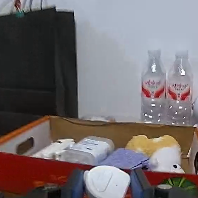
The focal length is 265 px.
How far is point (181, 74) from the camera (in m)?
0.608
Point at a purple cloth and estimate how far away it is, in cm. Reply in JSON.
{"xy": [126, 159], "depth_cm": 43.4}
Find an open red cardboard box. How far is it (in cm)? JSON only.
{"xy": [21, 170], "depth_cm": 37.0}
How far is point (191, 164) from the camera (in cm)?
46.8
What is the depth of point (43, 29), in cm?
59.0
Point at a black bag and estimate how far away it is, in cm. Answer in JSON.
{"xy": [28, 67], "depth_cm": 61.8}
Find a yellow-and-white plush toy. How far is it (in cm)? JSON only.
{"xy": [160, 150], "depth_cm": 44.3}
